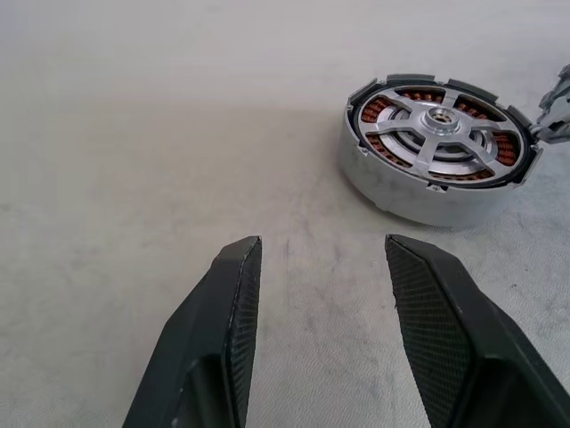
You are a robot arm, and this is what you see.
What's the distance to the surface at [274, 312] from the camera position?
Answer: Roughly 13.2 cm
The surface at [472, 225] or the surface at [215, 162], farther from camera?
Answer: The surface at [215, 162]
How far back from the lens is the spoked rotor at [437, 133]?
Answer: Roughly 15.7 cm
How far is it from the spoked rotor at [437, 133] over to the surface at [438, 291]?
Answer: Roughly 10.9 cm
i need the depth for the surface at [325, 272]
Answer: Roughly 14.4 cm
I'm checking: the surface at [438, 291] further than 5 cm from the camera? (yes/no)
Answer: Yes
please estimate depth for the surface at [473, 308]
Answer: Roughly 6.5 cm
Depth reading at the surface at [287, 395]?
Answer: Roughly 11.4 cm
